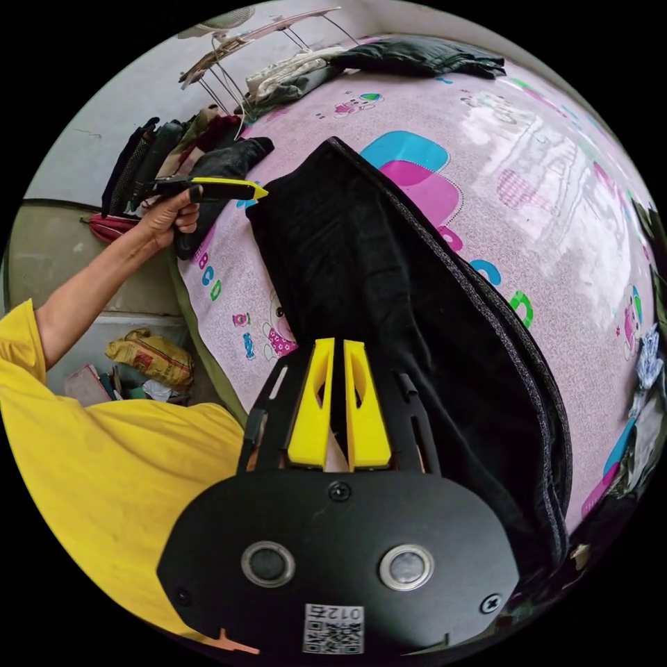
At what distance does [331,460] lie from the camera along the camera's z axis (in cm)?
24.5

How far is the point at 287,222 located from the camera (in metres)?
0.277

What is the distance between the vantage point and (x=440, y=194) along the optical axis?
0.206 m

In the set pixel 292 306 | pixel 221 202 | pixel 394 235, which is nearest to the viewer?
pixel 394 235

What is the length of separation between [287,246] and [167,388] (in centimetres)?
245.3

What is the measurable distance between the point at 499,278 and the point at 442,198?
13.5 centimetres

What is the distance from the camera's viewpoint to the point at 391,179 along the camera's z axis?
0.234 meters

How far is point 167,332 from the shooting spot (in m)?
1.743

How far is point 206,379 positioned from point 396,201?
210.9cm

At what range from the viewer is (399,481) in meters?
0.046

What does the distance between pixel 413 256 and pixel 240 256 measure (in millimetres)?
326

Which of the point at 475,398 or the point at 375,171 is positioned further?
the point at 375,171

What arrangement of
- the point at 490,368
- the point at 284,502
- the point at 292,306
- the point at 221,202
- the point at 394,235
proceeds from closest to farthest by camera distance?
the point at 284,502, the point at 490,368, the point at 394,235, the point at 292,306, the point at 221,202

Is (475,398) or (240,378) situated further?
(240,378)

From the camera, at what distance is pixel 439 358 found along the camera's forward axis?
0.197 metres

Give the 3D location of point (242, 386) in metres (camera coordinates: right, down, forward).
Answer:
(-0.177, 0.089, 0.341)

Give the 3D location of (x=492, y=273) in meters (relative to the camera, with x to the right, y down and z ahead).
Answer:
(0.188, -0.079, 0.180)

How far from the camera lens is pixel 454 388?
18.3 centimetres

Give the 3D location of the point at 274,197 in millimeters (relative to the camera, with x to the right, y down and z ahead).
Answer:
(-111, -260, 292)

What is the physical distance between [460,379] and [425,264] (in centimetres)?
13.6

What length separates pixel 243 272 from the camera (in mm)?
344

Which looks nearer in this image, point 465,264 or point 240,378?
point 465,264

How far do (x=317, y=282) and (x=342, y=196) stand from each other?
143 mm
